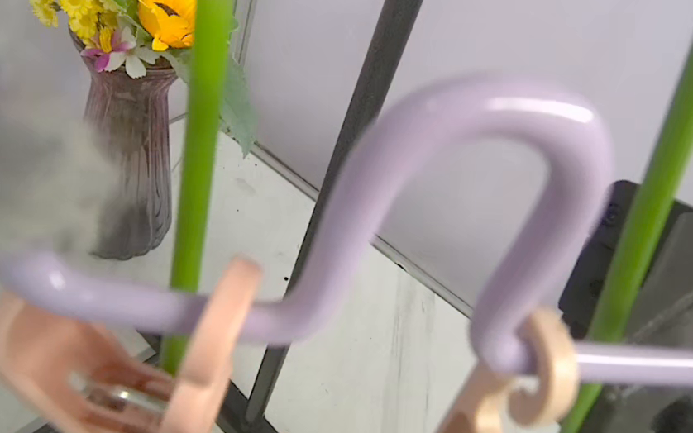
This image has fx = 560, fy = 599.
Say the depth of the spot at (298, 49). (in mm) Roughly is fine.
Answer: Around 729 millimetres.
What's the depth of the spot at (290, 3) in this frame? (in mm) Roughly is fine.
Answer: Around 706 millimetres.
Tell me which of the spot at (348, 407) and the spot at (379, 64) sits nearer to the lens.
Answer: The spot at (379, 64).
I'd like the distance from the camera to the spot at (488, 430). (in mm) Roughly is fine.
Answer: Around 76 millimetres.
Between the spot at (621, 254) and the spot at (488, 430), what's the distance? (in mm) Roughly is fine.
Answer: Around 34 millimetres.
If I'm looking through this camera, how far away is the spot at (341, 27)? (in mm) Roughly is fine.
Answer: Around 677 millimetres.
